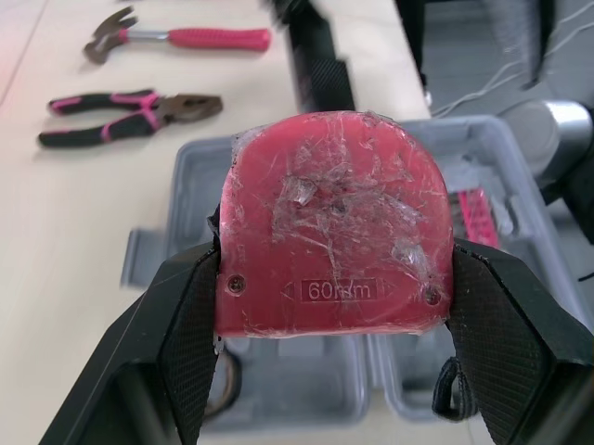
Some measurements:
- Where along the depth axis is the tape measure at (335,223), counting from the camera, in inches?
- About 3.5 in
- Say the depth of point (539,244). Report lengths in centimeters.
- About 22.9 cm
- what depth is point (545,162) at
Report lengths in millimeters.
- About 367 mm
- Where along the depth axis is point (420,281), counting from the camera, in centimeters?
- About 8.6 cm
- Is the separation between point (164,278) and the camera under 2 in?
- No
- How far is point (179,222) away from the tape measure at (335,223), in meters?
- About 0.183 m
